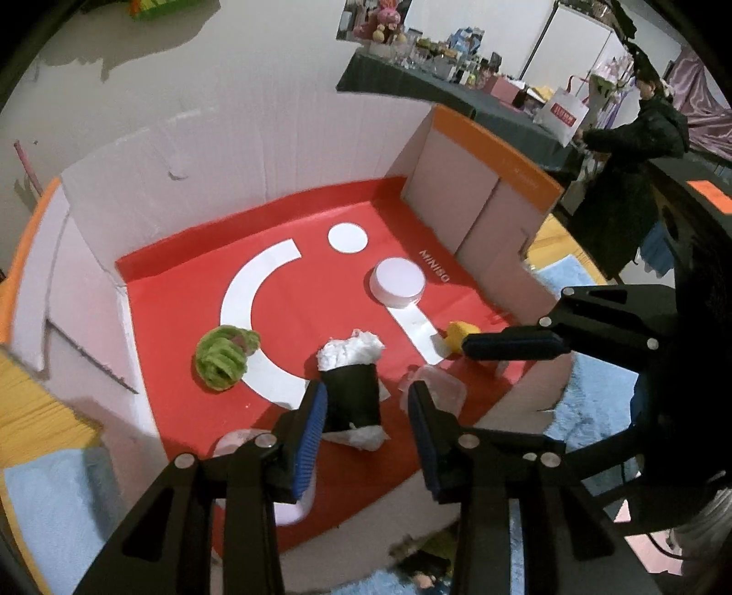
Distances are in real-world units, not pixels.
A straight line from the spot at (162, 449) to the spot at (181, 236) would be 137 millimeters long.
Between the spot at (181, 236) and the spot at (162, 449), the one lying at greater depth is the spot at (181, 236).
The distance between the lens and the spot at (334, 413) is 132 millimeters.
